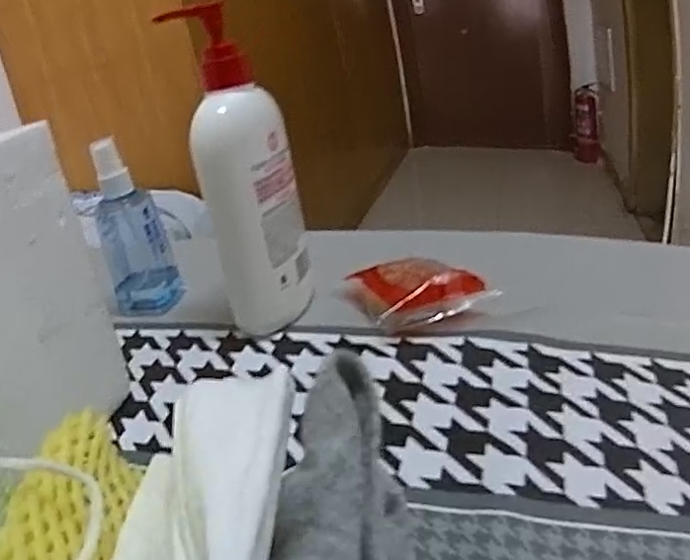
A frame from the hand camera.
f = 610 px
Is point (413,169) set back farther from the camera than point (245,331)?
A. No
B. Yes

B. Yes

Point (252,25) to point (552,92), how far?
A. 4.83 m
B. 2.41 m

B. 2.41 m

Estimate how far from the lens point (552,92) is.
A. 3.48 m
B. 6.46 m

A. 3.48 m

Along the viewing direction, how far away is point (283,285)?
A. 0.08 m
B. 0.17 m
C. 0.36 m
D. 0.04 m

C. 0.36 m

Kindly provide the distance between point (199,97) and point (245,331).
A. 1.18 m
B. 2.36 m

A. 1.18 m

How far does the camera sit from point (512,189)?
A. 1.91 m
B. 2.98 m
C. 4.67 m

B. 2.98 m

